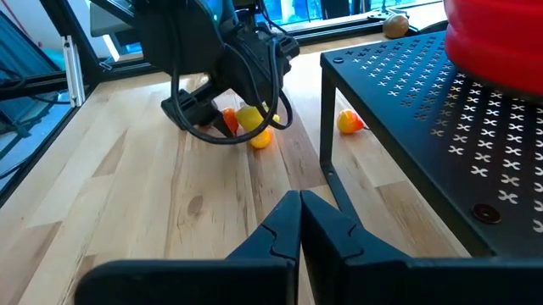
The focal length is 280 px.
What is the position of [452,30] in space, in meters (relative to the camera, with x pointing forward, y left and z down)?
(0.180, -0.117, -0.081)

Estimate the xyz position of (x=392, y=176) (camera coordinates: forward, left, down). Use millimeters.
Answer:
(310, -132, 27)

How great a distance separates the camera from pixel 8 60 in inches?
70.39

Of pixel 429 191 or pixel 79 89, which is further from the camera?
pixel 79 89

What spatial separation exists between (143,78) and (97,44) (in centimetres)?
16.2

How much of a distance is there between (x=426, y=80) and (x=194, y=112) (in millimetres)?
227

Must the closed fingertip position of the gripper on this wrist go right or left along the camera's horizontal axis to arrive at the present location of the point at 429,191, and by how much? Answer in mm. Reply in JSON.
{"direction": "right", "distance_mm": 60}

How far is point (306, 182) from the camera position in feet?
1.05

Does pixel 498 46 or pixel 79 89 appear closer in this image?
pixel 498 46

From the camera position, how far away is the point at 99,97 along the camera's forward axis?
1.887 ft

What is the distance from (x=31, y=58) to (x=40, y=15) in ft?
3.28

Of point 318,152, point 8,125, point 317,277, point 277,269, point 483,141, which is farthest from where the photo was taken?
point 8,125

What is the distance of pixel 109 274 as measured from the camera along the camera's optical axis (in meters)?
0.03

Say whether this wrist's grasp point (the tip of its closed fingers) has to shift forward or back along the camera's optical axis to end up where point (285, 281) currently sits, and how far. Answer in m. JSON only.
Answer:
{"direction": "back", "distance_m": 0.074}

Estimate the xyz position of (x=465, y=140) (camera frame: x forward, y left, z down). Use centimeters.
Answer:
(14.3, -9.9, -0.7)

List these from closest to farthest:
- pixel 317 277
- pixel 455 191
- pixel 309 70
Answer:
pixel 317 277, pixel 455 191, pixel 309 70

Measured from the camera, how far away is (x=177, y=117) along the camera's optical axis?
29.8cm

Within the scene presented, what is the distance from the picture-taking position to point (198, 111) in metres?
0.31

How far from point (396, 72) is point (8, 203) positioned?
47.6cm

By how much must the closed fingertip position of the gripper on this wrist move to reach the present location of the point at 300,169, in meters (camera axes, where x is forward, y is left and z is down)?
(0.229, -0.020, 0.001)

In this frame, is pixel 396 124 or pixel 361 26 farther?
pixel 361 26

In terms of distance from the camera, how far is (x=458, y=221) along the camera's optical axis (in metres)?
0.11

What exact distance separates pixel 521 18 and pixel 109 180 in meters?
0.42

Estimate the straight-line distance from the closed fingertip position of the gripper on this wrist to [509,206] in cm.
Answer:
8.4

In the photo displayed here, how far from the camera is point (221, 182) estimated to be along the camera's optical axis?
0.34m

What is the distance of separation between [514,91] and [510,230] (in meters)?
0.10

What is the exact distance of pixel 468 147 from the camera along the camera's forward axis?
138 millimetres
